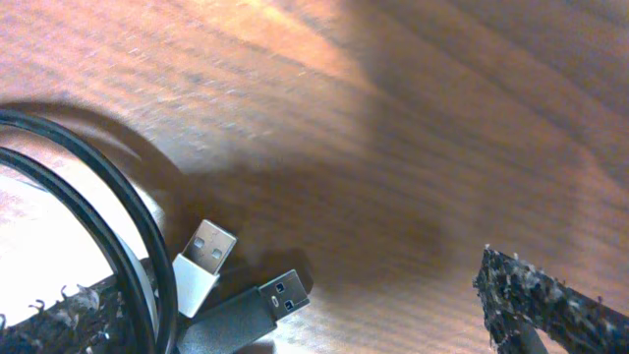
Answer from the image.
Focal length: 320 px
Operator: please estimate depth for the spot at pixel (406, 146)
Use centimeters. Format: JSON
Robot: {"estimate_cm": 10.1}
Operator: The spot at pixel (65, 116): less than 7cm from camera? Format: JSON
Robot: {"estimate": false}
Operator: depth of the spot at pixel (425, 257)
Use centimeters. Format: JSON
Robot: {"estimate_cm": 10.4}
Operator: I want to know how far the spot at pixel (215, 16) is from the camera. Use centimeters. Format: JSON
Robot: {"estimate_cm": 9.2}
